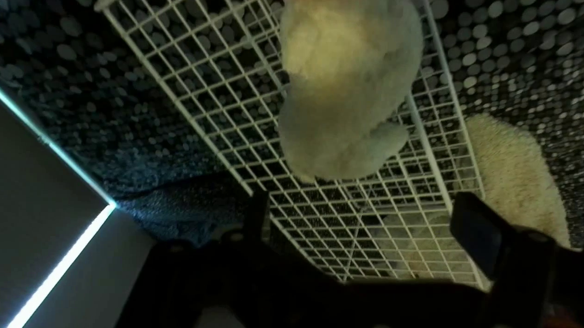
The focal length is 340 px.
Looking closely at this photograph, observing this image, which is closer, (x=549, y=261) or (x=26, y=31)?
(x=549, y=261)

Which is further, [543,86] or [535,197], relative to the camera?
[535,197]

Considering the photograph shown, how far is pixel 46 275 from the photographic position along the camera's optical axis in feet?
3.53

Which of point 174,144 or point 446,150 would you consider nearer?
point 446,150

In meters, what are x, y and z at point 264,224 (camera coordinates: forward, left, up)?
(0.136, 0.011, -0.024)

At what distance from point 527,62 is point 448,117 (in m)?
0.15

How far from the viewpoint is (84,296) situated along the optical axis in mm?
1167

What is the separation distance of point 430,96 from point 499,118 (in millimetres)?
151

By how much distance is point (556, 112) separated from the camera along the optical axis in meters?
0.60

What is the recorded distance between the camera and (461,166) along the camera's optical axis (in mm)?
694

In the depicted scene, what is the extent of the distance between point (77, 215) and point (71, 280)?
0.22 m

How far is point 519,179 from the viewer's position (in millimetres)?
671

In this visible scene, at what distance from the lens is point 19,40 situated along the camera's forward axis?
853mm

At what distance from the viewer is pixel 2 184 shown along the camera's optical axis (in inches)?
39.78

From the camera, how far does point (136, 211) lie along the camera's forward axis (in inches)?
50.44

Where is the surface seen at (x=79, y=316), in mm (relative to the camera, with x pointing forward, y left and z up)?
(1138, 708, -511)

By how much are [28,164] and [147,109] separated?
1.703 feet
